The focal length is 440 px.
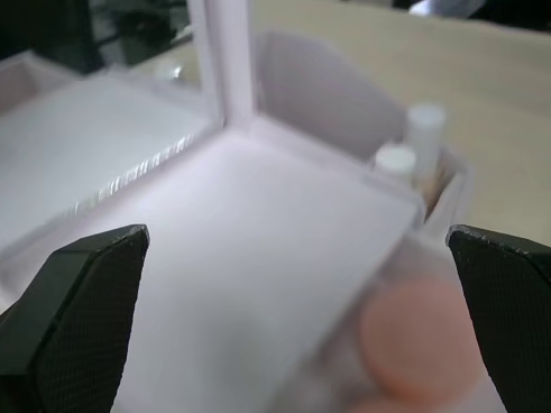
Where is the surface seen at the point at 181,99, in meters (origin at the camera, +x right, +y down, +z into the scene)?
(-0.057, -0.065, 0.266)

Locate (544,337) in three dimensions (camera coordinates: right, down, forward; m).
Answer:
(0.042, 0.020, 0.070)

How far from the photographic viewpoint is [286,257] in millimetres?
191

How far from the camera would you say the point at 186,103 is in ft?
0.869

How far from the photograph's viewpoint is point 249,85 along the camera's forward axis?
0.247 meters

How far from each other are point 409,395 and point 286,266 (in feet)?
0.232

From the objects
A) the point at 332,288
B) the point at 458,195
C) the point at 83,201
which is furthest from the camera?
the point at 458,195

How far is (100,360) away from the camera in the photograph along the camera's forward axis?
0.072 metres

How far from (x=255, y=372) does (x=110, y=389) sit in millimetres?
82

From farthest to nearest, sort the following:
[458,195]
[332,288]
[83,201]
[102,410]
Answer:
[458,195]
[83,201]
[332,288]
[102,410]

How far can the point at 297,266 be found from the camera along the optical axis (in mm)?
187

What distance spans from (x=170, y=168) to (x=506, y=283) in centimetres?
19.2

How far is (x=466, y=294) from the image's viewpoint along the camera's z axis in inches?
3.77

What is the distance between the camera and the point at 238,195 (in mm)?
223

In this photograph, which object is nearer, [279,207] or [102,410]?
[102,410]

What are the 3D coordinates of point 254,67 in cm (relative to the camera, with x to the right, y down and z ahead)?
(-1.2, -7.6, 24.1)

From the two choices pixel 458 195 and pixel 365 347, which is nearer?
pixel 365 347

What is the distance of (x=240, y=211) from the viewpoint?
21.5 centimetres

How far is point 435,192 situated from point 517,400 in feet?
0.802

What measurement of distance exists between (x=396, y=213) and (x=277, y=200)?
57 mm

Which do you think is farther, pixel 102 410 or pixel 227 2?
pixel 227 2

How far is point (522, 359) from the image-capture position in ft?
0.247
